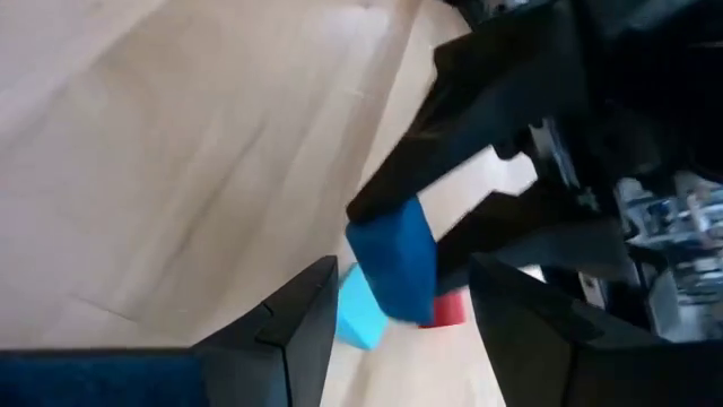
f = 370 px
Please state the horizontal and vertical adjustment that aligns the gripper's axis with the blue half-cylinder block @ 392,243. Left 2 millimeters; up 5 millimeters.
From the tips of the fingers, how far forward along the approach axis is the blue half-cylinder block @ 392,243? 6 millimeters.
